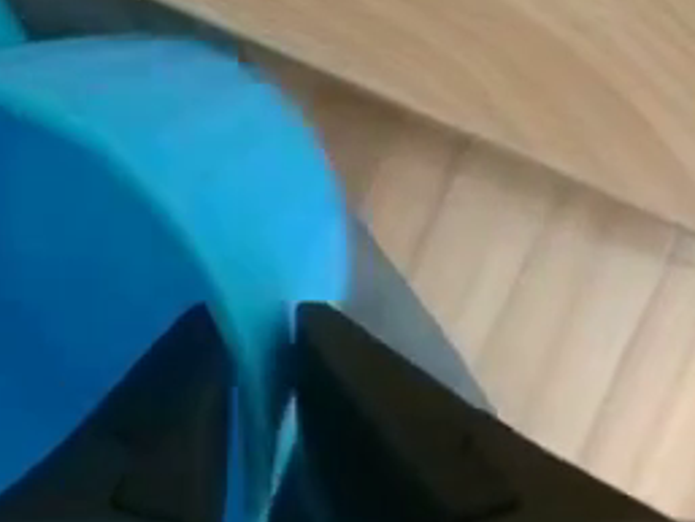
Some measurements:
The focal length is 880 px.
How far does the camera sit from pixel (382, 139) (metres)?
approx. 0.237 m
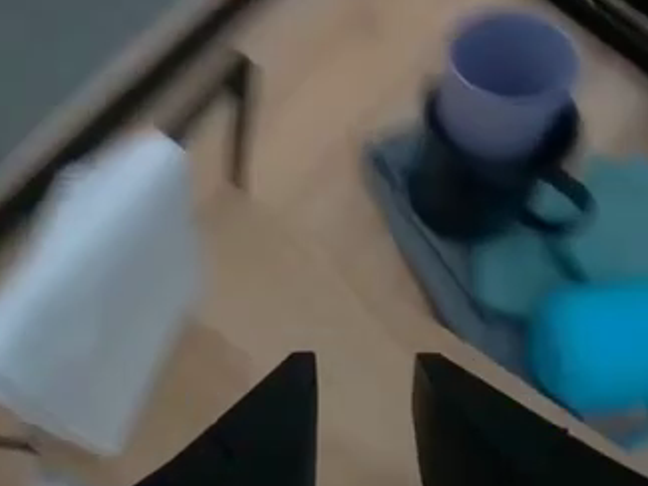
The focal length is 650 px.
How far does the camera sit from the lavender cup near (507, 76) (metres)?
approx. 0.406 m
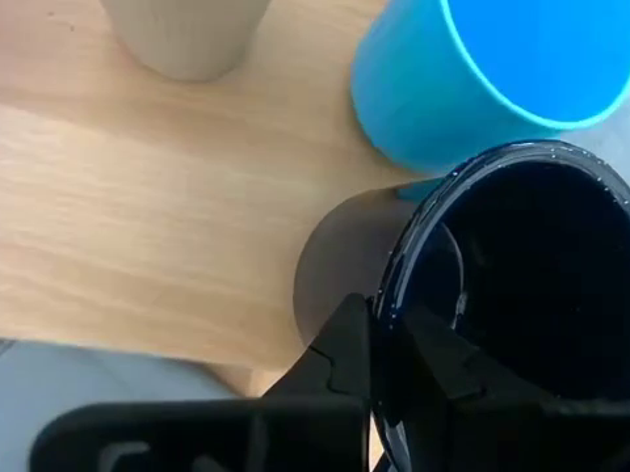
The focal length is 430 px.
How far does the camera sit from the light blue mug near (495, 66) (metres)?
approx. 0.172 m
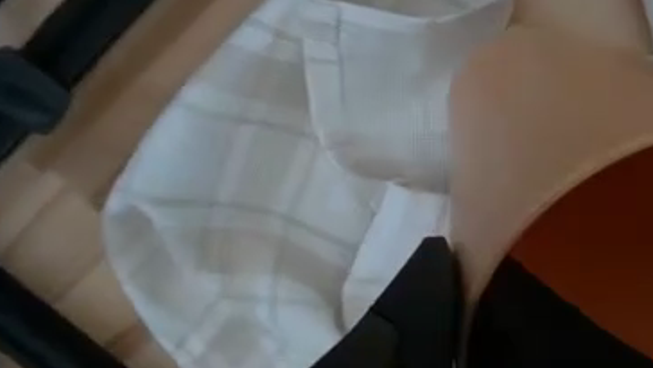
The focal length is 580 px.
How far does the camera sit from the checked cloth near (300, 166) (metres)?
approx. 0.243 m
